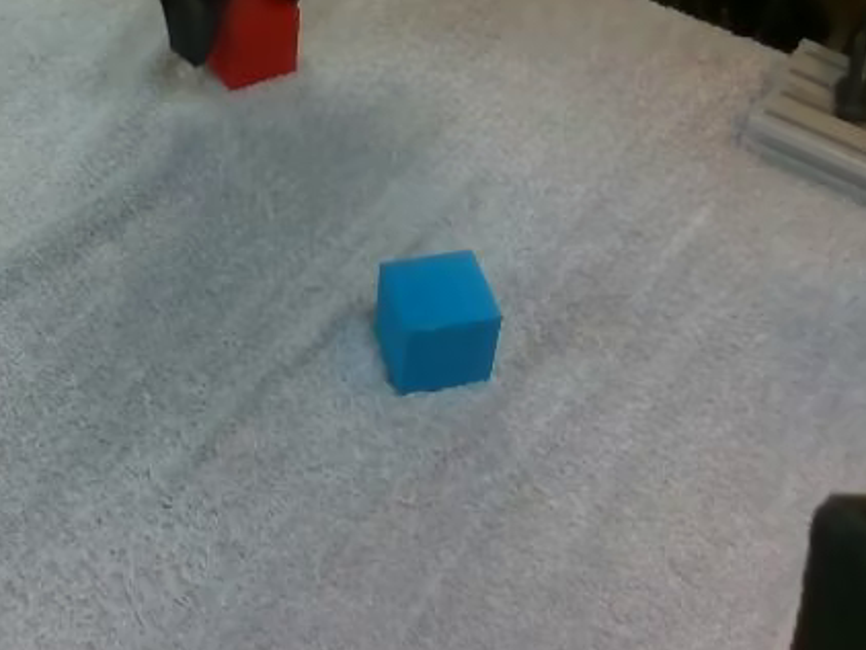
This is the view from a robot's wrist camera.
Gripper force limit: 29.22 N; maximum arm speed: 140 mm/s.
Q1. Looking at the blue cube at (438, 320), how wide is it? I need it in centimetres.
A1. 5.2

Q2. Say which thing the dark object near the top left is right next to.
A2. The dark object is right next to the red cube.

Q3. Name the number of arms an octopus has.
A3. Eight arms

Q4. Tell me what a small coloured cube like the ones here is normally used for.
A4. Stacking, building or sorting

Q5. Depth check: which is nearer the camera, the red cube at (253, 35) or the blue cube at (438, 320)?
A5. blue cube

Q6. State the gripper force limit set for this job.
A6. The gripper force limit is 29.22 N.

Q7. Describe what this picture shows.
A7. A blue cube sits in the middle of a pale, fuzzy surface, with a red cube beside a dark object near the top edge and a ridged pale metallic-looking piece at the upper right.

